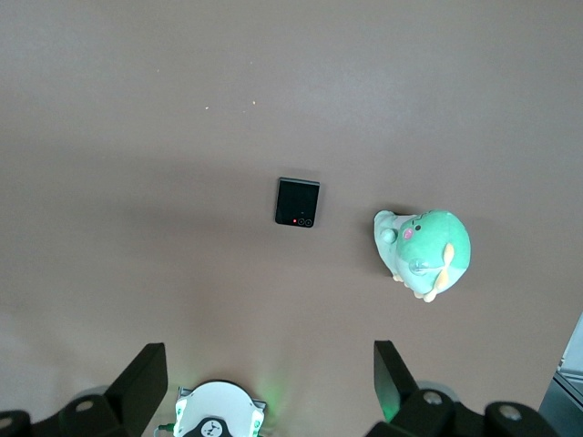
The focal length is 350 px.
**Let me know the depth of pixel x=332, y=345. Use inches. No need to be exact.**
28 in

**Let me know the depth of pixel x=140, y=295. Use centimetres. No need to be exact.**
69 cm

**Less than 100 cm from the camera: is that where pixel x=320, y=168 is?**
yes

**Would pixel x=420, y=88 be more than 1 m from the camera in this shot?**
no

